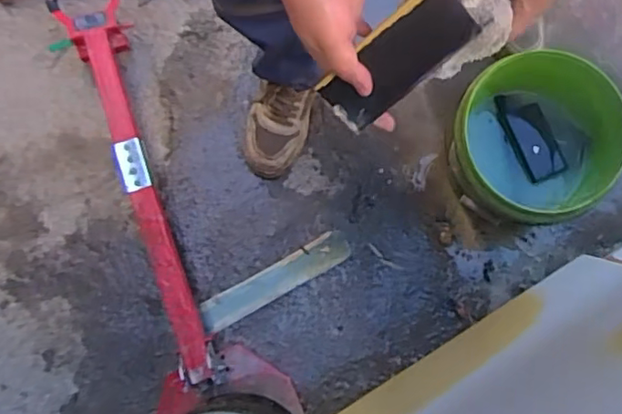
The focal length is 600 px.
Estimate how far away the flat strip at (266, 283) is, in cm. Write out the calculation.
Edge pixels: (204, 322), (347, 241)
True size: about 28.2 cm
Apparent size = sqrt((347 - 204)^2 + (322 - 241)^2) = 164 px
Depth = focal length * true size / apparent size = 600 * 28.2 / 164 = 103.2 cm
